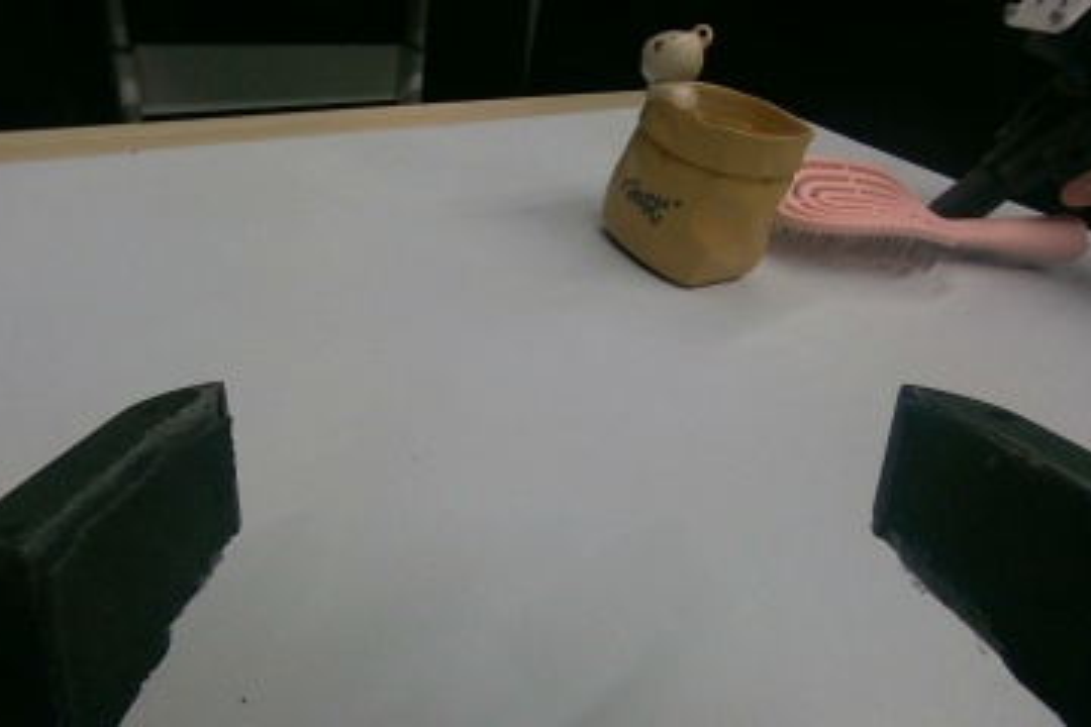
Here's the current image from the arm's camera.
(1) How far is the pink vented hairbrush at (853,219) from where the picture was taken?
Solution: It's roughly 36.7 cm from the lens.
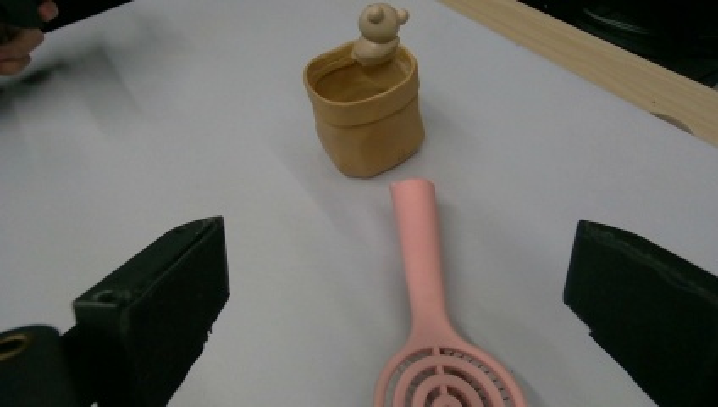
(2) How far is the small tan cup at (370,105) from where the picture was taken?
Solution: It's roughly 23.3 cm from the lens.
